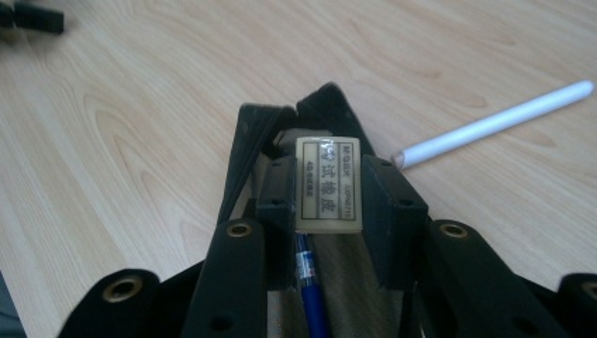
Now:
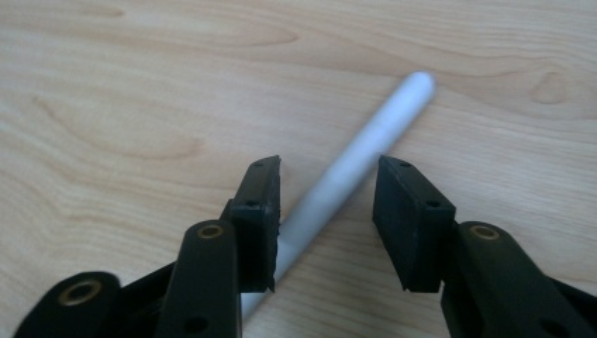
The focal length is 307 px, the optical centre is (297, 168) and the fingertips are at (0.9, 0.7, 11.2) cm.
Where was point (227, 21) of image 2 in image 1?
[475, 21]
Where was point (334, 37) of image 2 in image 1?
[537, 51]
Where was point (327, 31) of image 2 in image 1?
[534, 47]
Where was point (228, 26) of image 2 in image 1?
[475, 23]
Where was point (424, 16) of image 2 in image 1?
out of view
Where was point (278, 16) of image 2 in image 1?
[507, 29]
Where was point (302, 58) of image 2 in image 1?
[514, 54]
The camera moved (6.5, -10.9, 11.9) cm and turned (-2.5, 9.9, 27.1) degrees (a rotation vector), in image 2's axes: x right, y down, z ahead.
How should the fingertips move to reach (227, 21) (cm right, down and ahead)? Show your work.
Same point in image 1: (475, 21)
Lens distortion: small
Corrected for the turn = (475, 21) rotated by (2.5, -9.9, -27.1) degrees = (332, -37)
Shift in x = 332 - 227 = 105 px
Pixels from centre = 332 - 297 = 35 px
Depth = (focal length × move right - pixels from centre × move ahead) / shift = (307 × 6.5 - 35 × 11.9) / 105 = (1995.5 - 416.5) / 105 = 1579 / 105 = 15.0 cm
Right of the camera = (x - centre x) × depth / focal length = (227 - 297) × 15.0 / 307 = -3.4 cm
Down from the camera = (y - centre y) × depth / focal length = (21 - 168) × 15.0 / 307 = -7.2 cm
From the fingertips = (right, down, depth) - fingertips = (-3.4, -7.2, 15.0) - (0.9, 0.7, 11.2) = (-4.3, -7.9, 3.8) cm
Is that point where the fingertips would close? no
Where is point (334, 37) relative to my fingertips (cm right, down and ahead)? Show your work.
Same point in image 1: (537, 51)
Lens distortion: small
Corrected for the turn = (537, 51) rotated by (2.5, -9.9, -27.1) degrees = (393, -31)
Shift in y = -31 - 37 = -68 px
Pixels from centre = -31 - 168 = -199 px
Depth = (focal length × move down - pixels from centre × move ahead) / shift = (307 × (-10.9) - (-199) × 11.9) / (-68) = (-3346.3 - (-2368.1)) / (-68) = -978.2 / (-68) = 14.4 cm
Right of the camera = (x - centre x) × depth / focal length = (334 - 297) × 14.4 / 307 = 1.7 cm
Down from the camera = (y - centre y) × depth / focal length = (37 - 168) × 14.4 / 307 = -6.1 cm
From the fingertips = (right, down, depth) - fingertips = (1.7, -6.1, 14.4) - (0.9, 0.7, 11.2) = (0.8, -6.8, 3.2) cm
Is that point where the fingertips would close? no
